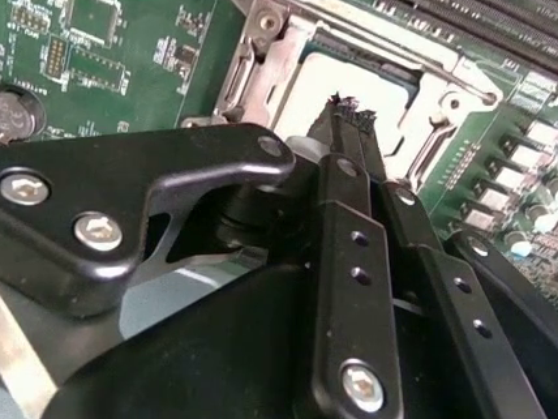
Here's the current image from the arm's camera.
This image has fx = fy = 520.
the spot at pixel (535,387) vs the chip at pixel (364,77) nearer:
The spot at pixel (535,387)
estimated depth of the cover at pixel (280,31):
7 inches
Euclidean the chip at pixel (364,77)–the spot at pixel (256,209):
3 inches
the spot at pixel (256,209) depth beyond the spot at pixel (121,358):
2 inches
